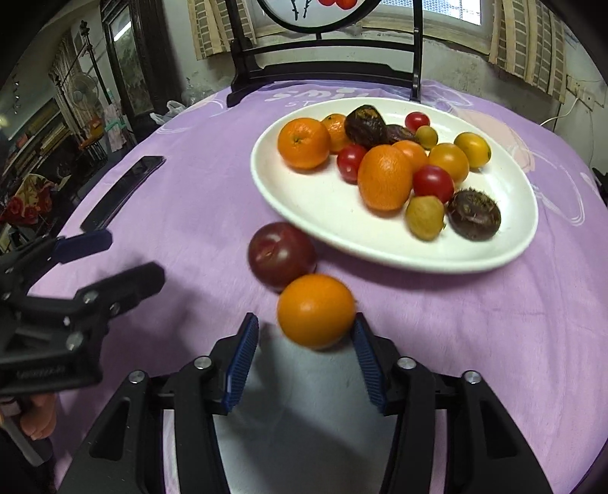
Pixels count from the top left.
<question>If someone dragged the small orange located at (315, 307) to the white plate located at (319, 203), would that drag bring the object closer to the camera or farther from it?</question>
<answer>farther</answer>
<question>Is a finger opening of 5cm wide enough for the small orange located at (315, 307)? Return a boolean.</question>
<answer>true</answer>
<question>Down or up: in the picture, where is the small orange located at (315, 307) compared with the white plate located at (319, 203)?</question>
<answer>down</answer>
